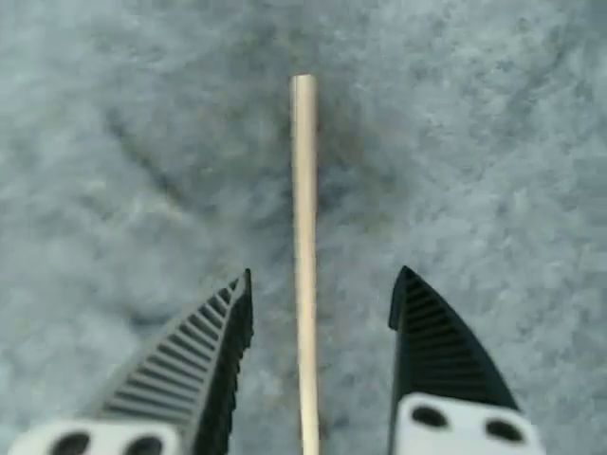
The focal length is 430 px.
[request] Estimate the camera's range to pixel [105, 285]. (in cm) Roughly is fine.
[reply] About 15 cm
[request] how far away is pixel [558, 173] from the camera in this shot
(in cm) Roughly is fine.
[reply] About 14 cm
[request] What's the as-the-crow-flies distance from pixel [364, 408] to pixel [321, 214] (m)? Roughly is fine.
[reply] About 0.08 m
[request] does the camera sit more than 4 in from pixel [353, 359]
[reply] Yes
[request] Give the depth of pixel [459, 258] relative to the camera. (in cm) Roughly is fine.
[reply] About 15 cm
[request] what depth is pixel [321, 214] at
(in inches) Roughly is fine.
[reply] About 6 in
